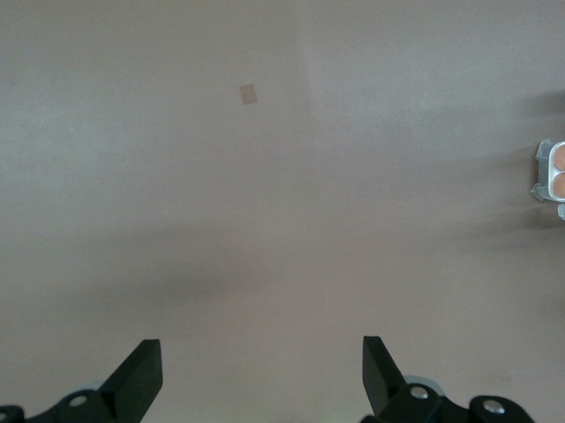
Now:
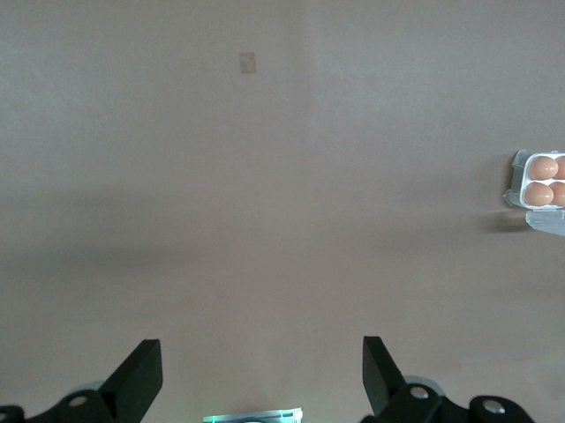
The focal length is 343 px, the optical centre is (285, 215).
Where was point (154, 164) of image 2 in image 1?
[174, 196]
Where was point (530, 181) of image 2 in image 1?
[557, 172]
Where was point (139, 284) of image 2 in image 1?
[171, 309]
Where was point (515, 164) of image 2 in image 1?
[538, 156]
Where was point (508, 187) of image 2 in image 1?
[535, 181]
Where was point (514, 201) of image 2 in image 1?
[544, 195]
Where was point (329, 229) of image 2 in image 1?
[346, 242]
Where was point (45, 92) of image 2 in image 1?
[78, 144]
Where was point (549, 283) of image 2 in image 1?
out of view
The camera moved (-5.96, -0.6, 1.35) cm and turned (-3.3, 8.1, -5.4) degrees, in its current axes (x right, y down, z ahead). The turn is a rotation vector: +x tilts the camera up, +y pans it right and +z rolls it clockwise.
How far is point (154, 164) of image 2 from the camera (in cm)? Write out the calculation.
In image 1: (174, 196)
Lens distortion: small
Without the rotation = (174, 196) rotated by (3.3, -8.1, 5.4) degrees = (120, 161)
Disparity in x = 120 - 154 = -34 px
Pixels from centre = 120 - 285 = -165 px
Depth = (focal length * move right - pixels from centre * move ahead) / disparity = (343 * (-5.96) - (-165) * 1.35) / (-34) = (-2044.28 - (-222.75)) / (-34) = -1821.53 / (-34) = 53.6 cm
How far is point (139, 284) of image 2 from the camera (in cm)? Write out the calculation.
In image 1: (171, 309)
Lens distortion: small
Without the rotation = (171, 309) rotated by (3.3, -8.1, 5.4) degrees = (108, 279)
Disparity in x = 108 - 139 = -31 px
Pixels from centre = 108 - 285 = -177 px
Depth = (focal length * move right - pixels from centre * move ahead) / disparity = (343 * (-5.96) - (-177) * 1.35) / (-31) = (-2044.28 - (-238.95)) / (-31) = -1805.33 / (-31) = 58.2 cm
